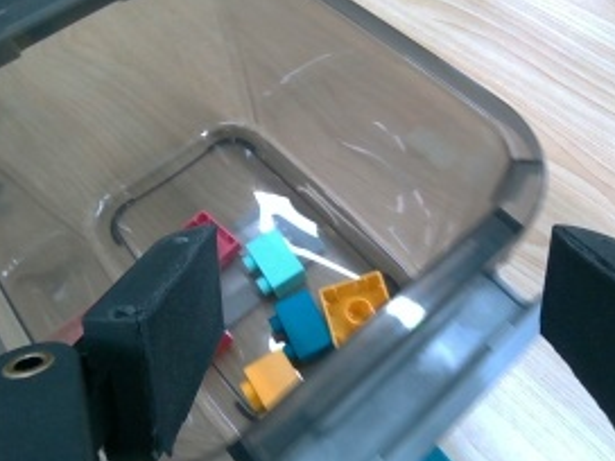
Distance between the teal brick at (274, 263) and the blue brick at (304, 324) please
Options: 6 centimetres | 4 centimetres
4 centimetres
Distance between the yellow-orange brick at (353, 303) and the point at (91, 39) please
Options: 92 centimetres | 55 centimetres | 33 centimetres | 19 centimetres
19 centimetres
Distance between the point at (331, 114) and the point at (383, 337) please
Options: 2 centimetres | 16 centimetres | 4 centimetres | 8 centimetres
16 centimetres
